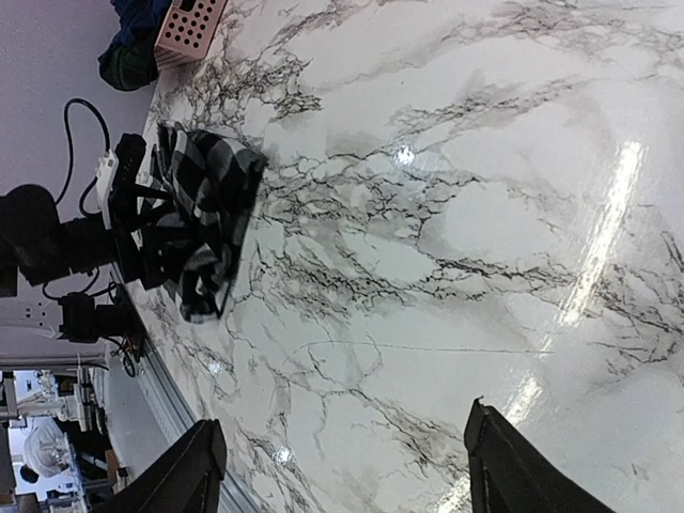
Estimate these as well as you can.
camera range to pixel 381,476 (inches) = 8.7
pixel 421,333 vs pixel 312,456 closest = pixel 421,333
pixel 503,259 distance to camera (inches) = 7.1
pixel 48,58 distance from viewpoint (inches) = 20.0
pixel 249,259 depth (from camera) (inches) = 13.5
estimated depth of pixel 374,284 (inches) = 9.4
